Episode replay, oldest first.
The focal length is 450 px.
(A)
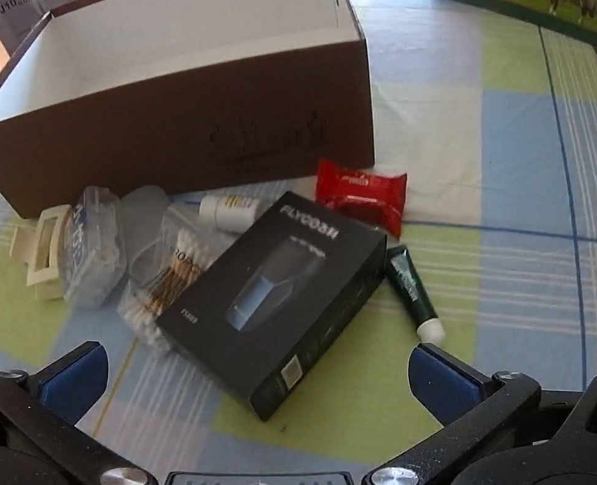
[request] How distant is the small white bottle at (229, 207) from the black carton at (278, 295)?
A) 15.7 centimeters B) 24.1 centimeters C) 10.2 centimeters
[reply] C
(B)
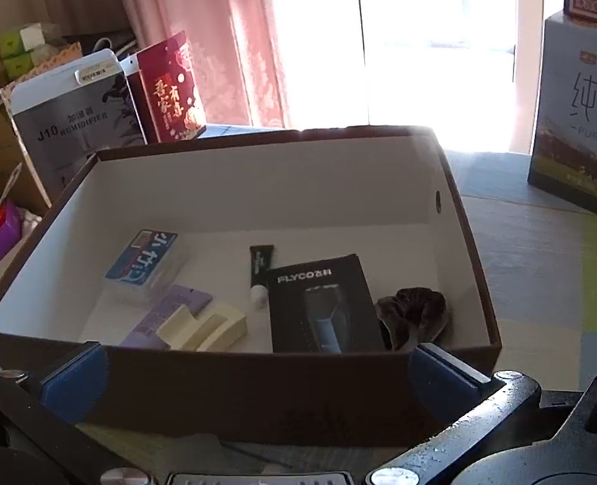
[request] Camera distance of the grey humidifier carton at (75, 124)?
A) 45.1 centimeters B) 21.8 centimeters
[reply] A
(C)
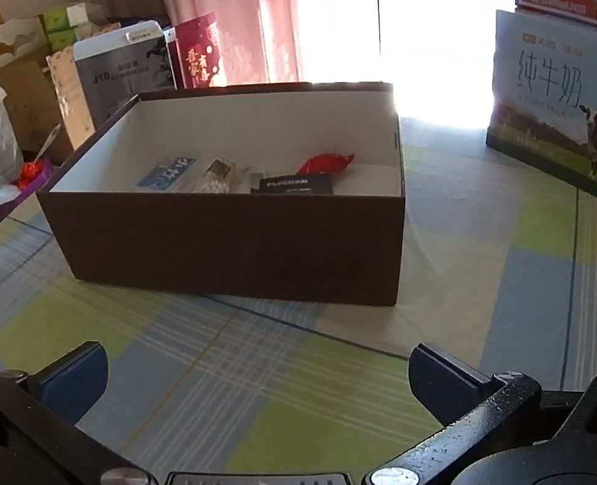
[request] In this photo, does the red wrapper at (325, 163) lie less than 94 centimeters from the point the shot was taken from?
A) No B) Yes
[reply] B
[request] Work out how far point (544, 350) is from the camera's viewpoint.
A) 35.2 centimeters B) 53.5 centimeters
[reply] A
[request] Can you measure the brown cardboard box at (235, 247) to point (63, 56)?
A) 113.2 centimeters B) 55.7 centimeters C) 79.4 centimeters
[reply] A
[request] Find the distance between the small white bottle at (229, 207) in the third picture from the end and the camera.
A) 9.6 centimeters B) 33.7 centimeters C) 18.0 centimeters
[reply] B
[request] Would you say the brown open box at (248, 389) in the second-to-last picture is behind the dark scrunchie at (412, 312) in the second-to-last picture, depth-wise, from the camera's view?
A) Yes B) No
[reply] B
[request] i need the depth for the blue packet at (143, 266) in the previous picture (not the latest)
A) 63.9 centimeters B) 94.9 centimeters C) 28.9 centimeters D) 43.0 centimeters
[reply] D
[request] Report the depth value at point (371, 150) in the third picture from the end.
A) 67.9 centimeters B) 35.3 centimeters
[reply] B
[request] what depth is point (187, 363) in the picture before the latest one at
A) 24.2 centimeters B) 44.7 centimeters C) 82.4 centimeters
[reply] A
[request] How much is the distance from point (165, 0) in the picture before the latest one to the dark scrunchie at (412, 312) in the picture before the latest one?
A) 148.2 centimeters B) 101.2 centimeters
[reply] A
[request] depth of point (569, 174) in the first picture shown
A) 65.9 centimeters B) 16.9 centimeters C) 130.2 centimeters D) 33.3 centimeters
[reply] D
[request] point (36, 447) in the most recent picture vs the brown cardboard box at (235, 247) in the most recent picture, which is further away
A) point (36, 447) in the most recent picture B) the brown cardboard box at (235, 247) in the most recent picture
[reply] B
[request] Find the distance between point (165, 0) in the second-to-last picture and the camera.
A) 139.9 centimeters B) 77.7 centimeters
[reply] A
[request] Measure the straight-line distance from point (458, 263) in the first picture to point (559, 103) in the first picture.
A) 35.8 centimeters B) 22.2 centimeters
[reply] B
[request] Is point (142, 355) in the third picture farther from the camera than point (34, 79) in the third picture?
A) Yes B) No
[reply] B
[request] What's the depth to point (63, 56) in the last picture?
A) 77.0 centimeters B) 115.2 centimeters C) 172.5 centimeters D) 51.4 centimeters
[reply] B
